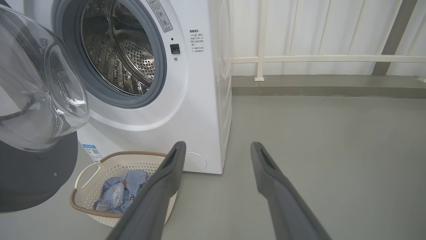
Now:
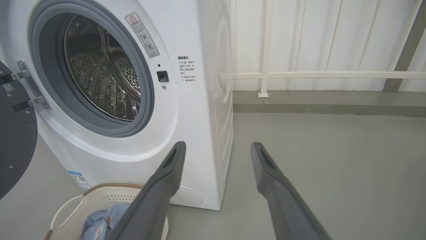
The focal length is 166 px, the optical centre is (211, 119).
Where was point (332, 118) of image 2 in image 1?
[324, 99]
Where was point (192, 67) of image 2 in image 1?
[201, 39]
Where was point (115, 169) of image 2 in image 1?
[129, 139]
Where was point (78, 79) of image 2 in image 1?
[92, 57]
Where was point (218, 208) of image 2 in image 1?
[220, 172]
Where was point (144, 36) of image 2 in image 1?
[160, 13]
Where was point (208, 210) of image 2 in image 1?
[211, 174]
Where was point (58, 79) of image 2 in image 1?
[76, 56]
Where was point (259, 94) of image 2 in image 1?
[255, 78]
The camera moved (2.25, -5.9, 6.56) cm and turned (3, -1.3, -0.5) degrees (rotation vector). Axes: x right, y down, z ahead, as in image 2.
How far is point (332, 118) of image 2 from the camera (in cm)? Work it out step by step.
In image 1: (324, 99)
Lens distortion: small
Without the rotation = (324, 99) rotated by (-3, 1.3, 0.5) degrees = (329, 109)
Parallax in y = 109 - 118 = -9 px, too small to triangulate
Estimated depth: about 94.3 cm
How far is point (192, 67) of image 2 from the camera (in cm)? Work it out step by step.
In image 1: (201, 39)
Lens distortion: small
Without the rotation = (201, 39) rotated by (-3, 1.3, 0.5) degrees = (206, 49)
Parallax in y = 49 - 67 = -18 px
Pixels from centre = 49 - 119 = -70 px
Depth = (focal length * move down - pixels from centre * move ahead) / parallax = (166 * (-5.9) - (-70) * 6.56) / (-18) = (-979.4 - (-459.2)) / (-18) = -520.2 / (-18) = 28.9 cm
